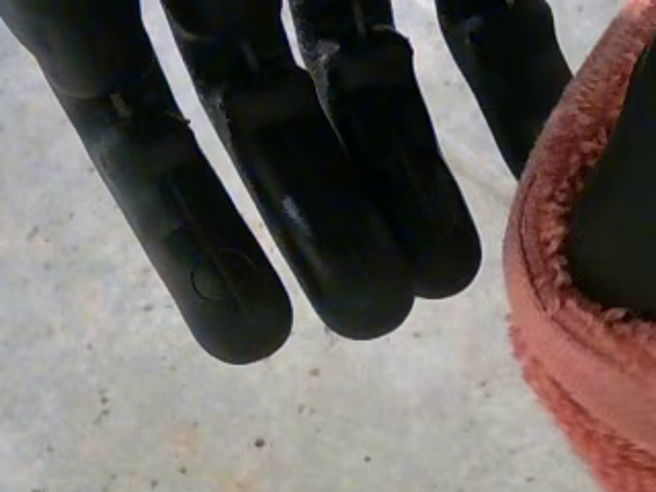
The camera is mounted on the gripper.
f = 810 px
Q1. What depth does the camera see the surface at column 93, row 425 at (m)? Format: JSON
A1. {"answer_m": 0.654}

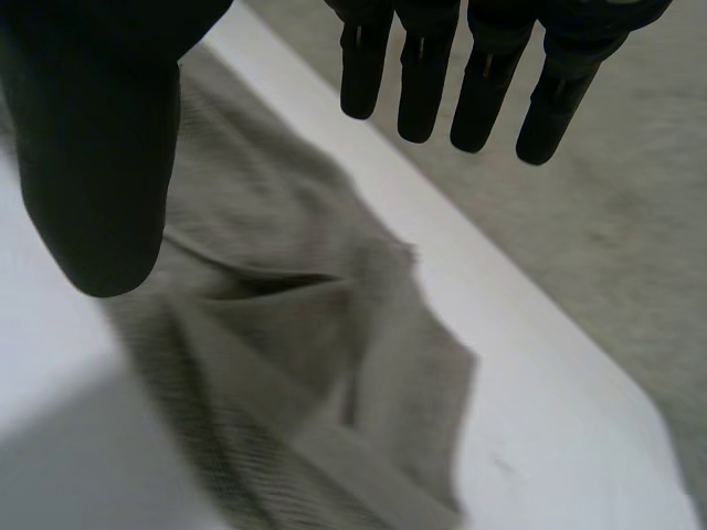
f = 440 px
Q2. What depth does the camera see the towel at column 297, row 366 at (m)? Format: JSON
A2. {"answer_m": 0.260}

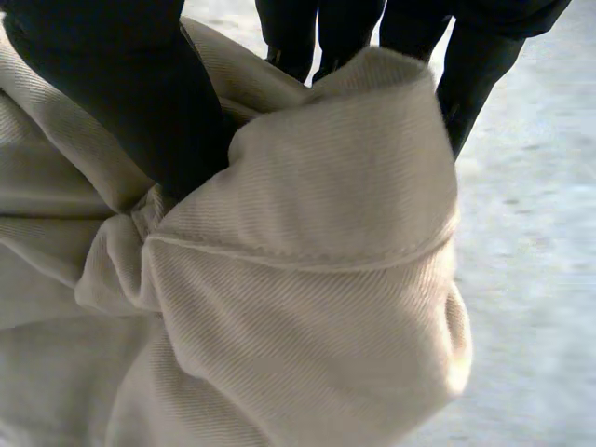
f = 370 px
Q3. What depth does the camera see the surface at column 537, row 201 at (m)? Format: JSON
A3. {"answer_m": 0.642}

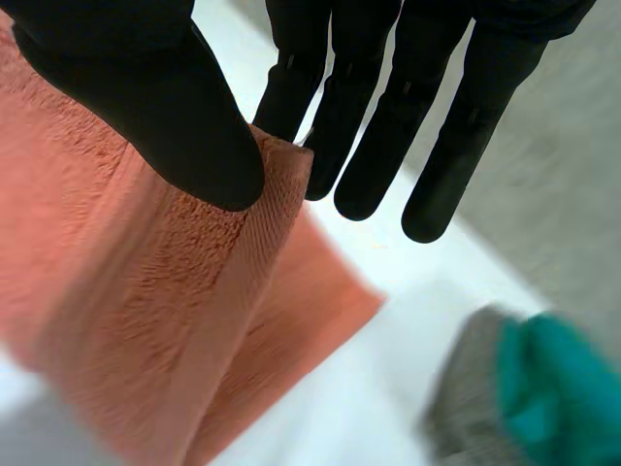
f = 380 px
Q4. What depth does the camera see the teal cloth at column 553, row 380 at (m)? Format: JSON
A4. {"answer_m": 0.255}

